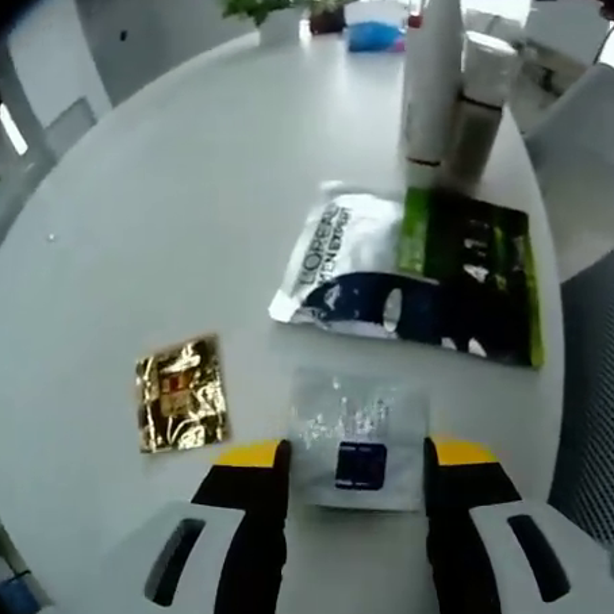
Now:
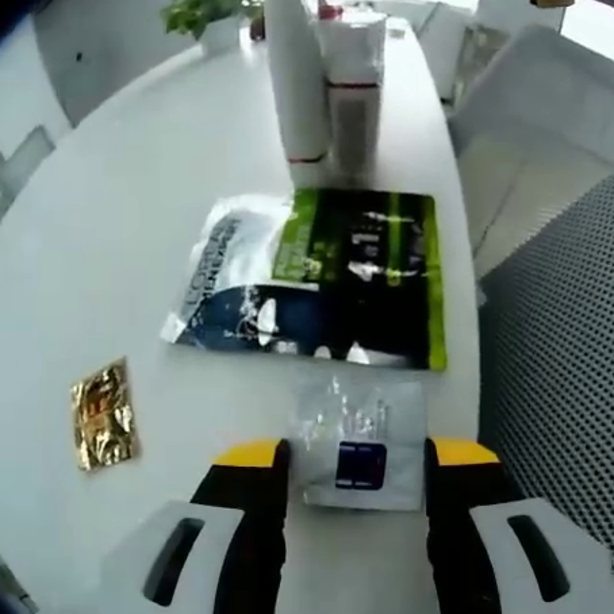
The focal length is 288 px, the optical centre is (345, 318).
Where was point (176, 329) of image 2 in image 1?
[287, 308]
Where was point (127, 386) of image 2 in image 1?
[218, 364]
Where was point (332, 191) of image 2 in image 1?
[439, 194]
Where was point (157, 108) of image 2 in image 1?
[225, 90]
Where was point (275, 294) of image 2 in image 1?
[400, 284]
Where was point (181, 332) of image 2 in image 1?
[294, 311]
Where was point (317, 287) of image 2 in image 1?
[437, 282]
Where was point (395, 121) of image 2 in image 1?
hidden
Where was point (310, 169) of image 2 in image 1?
[427, 172]
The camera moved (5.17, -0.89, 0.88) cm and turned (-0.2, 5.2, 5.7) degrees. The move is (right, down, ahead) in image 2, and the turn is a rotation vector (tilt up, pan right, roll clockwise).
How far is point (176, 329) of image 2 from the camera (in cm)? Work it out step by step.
Same point in image 1: (287, 308)
Lens distortion: too large to triangulate
Depth ≈ 14.7 cm
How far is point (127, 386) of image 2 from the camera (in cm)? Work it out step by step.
Same point in image 1: (218, 364)
Lens distortion: too large to triangulate
Depth ≈ 13.4 cm
